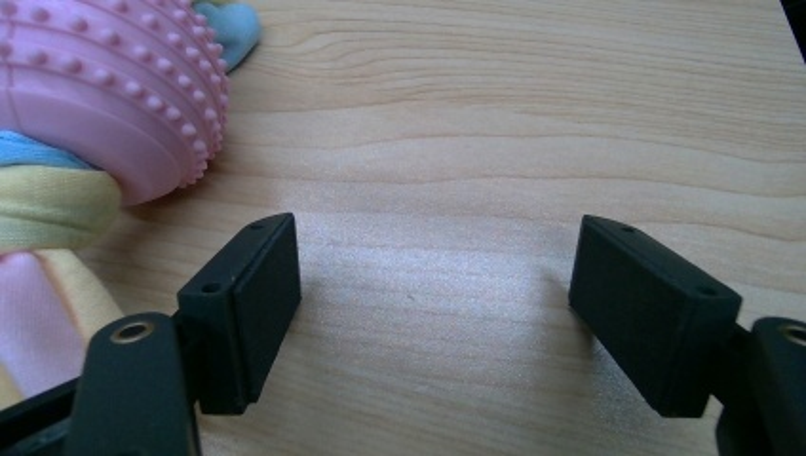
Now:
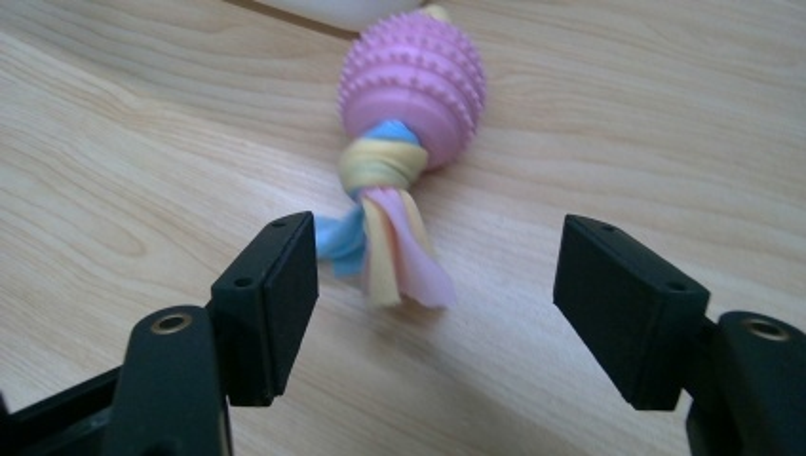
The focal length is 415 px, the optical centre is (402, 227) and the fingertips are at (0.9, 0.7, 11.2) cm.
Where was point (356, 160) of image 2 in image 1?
out of view
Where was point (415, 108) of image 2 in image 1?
[30, 103]
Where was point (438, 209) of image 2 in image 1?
[197, 251]
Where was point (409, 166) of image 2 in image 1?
[64, 205]
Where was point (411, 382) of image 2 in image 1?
out of view
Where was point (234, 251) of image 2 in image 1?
out of view
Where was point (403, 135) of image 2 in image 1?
[23, 155]
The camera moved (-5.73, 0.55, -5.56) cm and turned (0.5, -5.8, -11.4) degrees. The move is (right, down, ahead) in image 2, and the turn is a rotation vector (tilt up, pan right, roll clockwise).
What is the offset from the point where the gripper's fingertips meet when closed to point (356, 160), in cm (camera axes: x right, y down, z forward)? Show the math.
In image 1: out of view, so can't triangulate
Depth ≈ 13.5 cm
Right of the camera = (x - centre x) * depth / focal length = (356 - 402) * 13.5 / 415 = -1.5 cm
Down from the camera = (y - centre y) * depth / focal length = (160 - 227) * 13.5 / 415 = -2.2 cm
From the fingertips = (right, down, depth) - fingertips = (-1.5, -2.2, 13.5) - (0.9, 0.7, 11.2) = (-2.4, -2.9, 2.3) cm
Would the fingertips close on that exact spot? no
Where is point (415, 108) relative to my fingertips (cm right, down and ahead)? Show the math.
In image 1: (30, 103)
Lens distortion: small
With the camera's turn undone = (30, 103) rotated by (-0.5, 5.8, 11.4) degrees = (128, 55)
Disparity in x = 128 - 415 = -287 px
Pixels from centre = 128 - 402 = -274 px
Depth = (focal length * move right - pixels from centre * move ahead) / disparity = (415 * (-5.73) - (-274) * (-5.56)) / (-287) = (-2377.95 - 1523.44) / (-287) = -3901.39 / (-287) = 13.6 cm
Right of the camera = (x - centre x) * depth / focal length = (415 - 402) * 13.6 / 415 = 0.4 cm
Down from the camera = (y - centre y) * depth / focal length = (108 - 227) * 13.6 / 415 = -3.9 cm
From the fingertips = (right, down, depth) - fingertips = (0.4, -3.9, 13.6) - (0.9, 0.7, 11.2) = (-0.5, -4.6, 2.4) cm
Would the fingertips close on that exact spot? no
